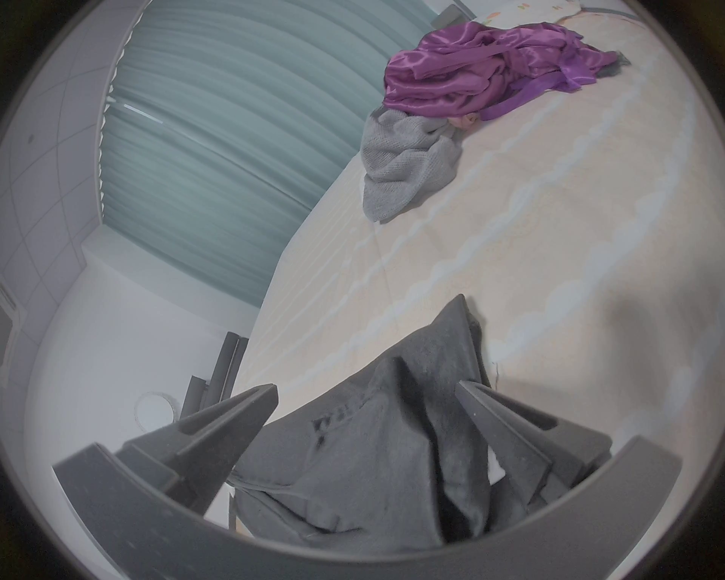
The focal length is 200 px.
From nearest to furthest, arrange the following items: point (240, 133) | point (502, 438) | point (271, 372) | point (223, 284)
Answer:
1. point (502, 438)
2. point (271, 372)
3. point (240, 133)
4. point (223, 284)

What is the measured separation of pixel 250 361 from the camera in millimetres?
660

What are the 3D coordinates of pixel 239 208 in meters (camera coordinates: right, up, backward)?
(-1.053, 0.703, -1.448)

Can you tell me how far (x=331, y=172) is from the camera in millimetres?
1305

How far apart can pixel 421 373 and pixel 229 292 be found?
2.73 metres

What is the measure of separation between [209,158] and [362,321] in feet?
5.98

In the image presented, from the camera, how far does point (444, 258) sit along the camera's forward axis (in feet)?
0.52

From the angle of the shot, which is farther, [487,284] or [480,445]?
[487,284]

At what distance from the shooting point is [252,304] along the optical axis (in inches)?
95.12

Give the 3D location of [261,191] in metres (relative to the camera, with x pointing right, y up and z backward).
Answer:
(-0.802, 0.792, -1.364)

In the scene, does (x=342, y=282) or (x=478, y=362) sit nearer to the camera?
(x=478, y=362)

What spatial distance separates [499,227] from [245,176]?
5.695 ft

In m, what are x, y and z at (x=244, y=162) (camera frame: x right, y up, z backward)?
(-0.886, 0.959, -1.178)

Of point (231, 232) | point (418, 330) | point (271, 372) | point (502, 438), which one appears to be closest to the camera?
point (502, 438)

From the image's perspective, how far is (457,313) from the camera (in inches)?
4.47

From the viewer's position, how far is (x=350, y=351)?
208 mm

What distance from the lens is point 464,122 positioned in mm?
201

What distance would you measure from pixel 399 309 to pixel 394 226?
12.4 cm

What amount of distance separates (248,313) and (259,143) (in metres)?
1.97

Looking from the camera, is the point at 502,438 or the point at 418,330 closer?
the point at 502,438

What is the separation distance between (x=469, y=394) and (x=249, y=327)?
2.66 m

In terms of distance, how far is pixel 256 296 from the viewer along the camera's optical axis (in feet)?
7.56

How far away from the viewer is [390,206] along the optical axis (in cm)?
24.4
